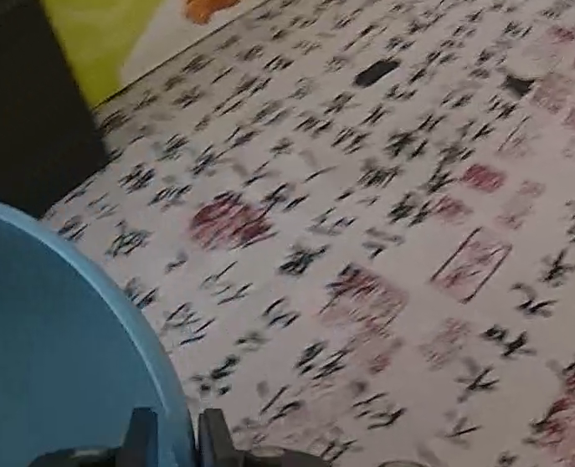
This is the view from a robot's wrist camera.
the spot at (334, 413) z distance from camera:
26.2 cm
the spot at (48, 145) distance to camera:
36.6 cm
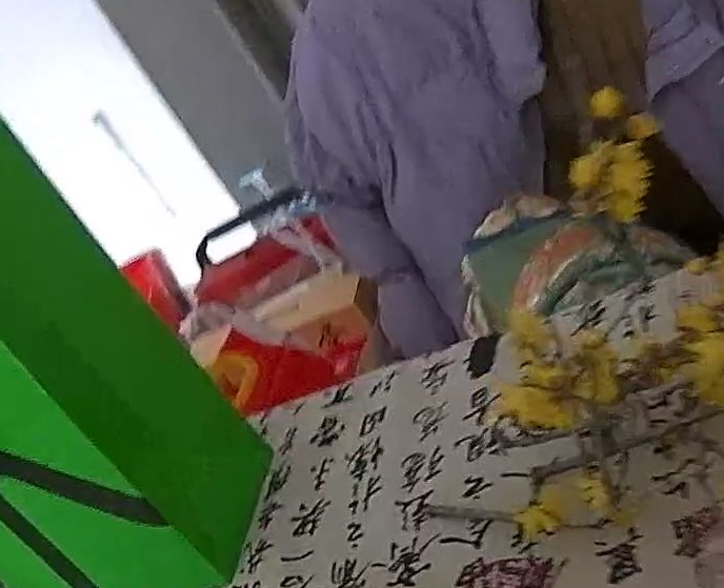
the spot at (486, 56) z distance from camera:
90.4 cm
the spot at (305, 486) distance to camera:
43.7 cm
